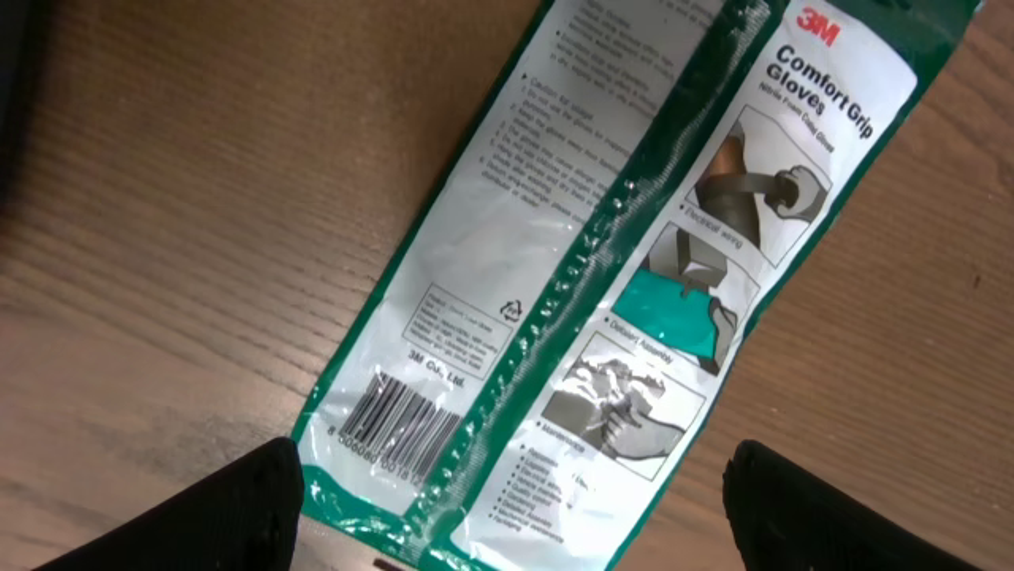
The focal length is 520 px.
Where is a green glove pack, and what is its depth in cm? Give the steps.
Pixel: (688, 119)
Endpoints: (464, 141), (749, 328)
Size in pixels = √((749 − 464)² + (328 − 141)²) = 341 px
True size ≈ 12.7 cm
Depth = focal length × true size ÷ size in pixels = 520 × 12.7 ÷ 341 = 19.4 cm
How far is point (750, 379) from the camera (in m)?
0.218
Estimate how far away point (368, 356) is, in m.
0.189
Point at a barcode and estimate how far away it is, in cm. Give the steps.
Pixel: (396, 430)
Endpoints: (356, 404), (440, 454)
Size in pixels = √((440 − 356)² + (454 − 404)²) = 98 px
True size ≈ 3.6 cm
Depth = focal length × true size ÷ size in pixels = 520 × 3.6 ÷ 98 = 19.1 cm
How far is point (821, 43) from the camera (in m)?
0.178
